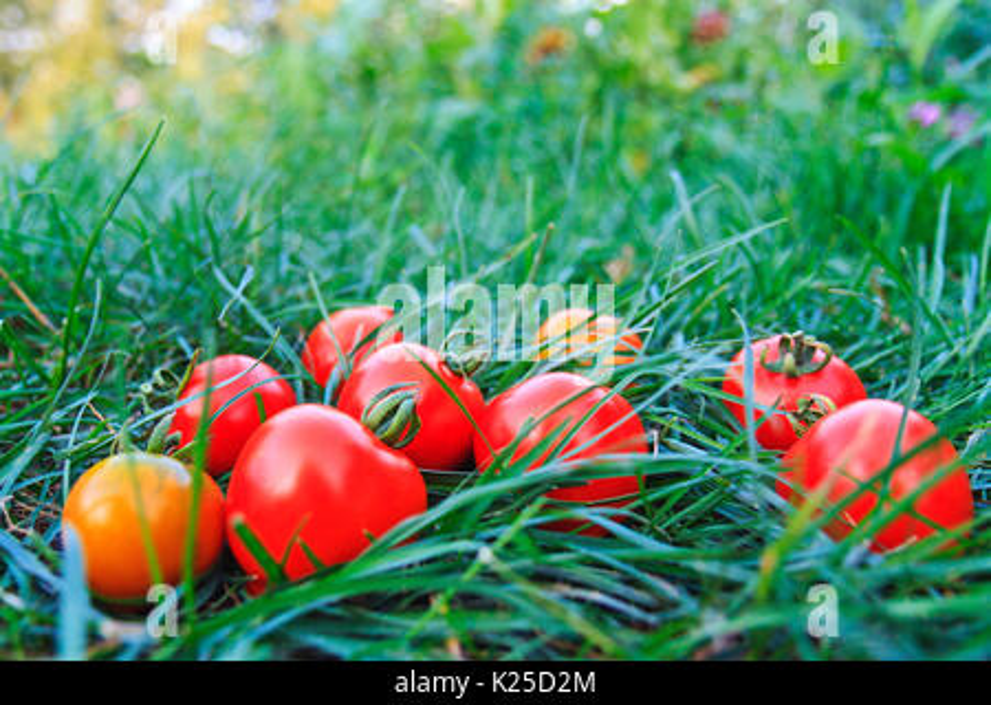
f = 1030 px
Depth comparison of the orange tomato at [139, 523] and the tomato stem at [798, 355]: the farther is the tomato stem.
The 3D distance between the tomato stem at [798, 355] and the orange tomato at [139, 523] comes to 24.6 cm.
The distance between the lens and the red tomato at [318, 492] is 32.9 cm.
The range from the camera to point [399, 494] is 34.1 cm.
The image puts point [730, 487] at a depth of 36.7 cm.
